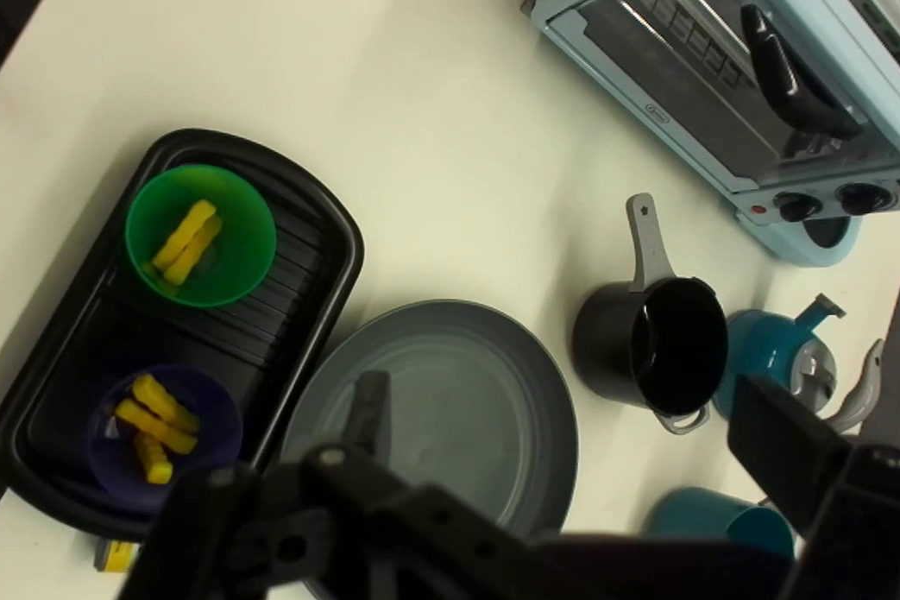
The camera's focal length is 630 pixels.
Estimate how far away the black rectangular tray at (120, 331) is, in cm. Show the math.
Actual span ≈ 15.3 cm
Edges: (72, 281), (292, 408)
Span in the image = sqrt((292 - 72)^2 + (408 - 281)^2) = 254 px
Distance from the camera = focal length * actual span / span in the image = 630 * 15.3 / 254 = 37.9 cm
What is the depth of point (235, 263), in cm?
39.2
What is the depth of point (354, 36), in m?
0.465
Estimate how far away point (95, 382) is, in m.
0.394
